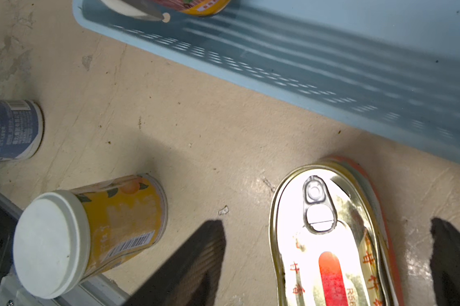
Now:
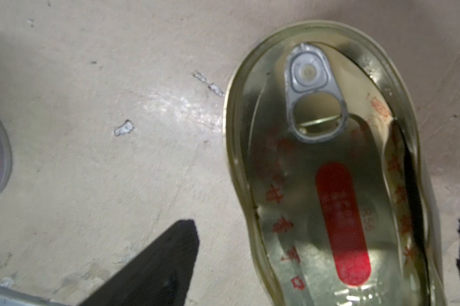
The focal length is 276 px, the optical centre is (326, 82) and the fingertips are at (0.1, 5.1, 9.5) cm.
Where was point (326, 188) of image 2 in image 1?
[325, 269]
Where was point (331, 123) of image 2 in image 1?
[327, 225]
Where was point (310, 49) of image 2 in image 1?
[317, 178]
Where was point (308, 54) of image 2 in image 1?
[315, 181]
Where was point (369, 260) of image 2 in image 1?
out of view
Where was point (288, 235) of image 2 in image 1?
[301, 298]
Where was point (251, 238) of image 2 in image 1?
[279, 296]
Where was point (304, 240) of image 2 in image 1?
[311, 304]
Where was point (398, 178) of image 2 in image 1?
[372, 270]
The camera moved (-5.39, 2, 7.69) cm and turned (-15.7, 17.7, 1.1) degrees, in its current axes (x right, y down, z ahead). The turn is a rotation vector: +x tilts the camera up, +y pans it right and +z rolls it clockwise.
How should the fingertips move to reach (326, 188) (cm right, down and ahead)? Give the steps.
In image 1: (325, 269)
Lens distortion: small
Without the rotation = (325, 269) rotated by (15.7, -17.7, -1.1) degrees = (245, 180)
Shift in x = 245 − 326 = -81 px
Pixels from centre = 245 − 326 = -81 px
Depth = (focal length × move right − pixels from centre × move ahead) ÷ shift = (276 × (-5.39) − (-81) × 7.69) ÷ (-81) = (-1487.64 − (-622.89)) ÷ (-81) = -864.75 ÷ (-81) = 10.7 cm
Right of the camera ≈ 0.0 cm
Down from the camera ≈ 3.9 cm
From the fingertips = (right, down, depth) − fingertips = (0.0, 3.9, 10.7) − (0.1, 5.1, 9.5) = (-0.1, -1.2, 1.2) cm
Would closing now pinch that exact spot? no
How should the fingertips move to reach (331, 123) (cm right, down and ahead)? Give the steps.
In image 1: (327, 225)
Lens distortion: small
Without the rotation = (327, 225) rotated by (15.7, -17.7, -1.1) degrees = (245, 143)
Shift in x = 245 − 331 = -86 px
Pixels from centre = 245 − 326 = -81 px
Depth = (focal length × move right − pixels from centre × move ahead) ÷ shift = (276 × (-5.39) − (-81) × 7.69) ÷ (-86) = (-1487.64 − (-622.89)) ÷ (-86) = -864.75 ÷ (-86) = 10.1 cm
Right of the camera = (x − centre x) × depth ÷ focal length = (331 − 326) × 10.1 ÷ 276 = 0.2 cm
Down from the camera = (y − centre y) × depth ÷ focal length = (123 − 82) × 10.1 ÷ 276 = 1.5 cm
From the fingertips = (right, down, depth) − fingertips = (0.2, 1.5, 10.1) − (0.1, 5.1, 9.5) = (0.1, -3.6, 0.6) cm
Would closing now pinch that exact spot? no
